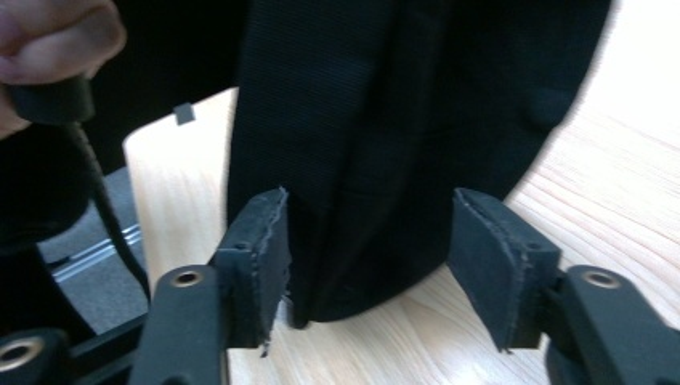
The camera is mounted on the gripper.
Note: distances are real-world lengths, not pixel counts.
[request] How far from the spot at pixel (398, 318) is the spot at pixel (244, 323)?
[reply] 130 mm
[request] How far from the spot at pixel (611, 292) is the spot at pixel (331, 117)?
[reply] 84 mm
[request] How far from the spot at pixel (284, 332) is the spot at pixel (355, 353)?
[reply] 41 mm
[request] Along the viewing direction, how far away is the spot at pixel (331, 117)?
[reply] 113 mm
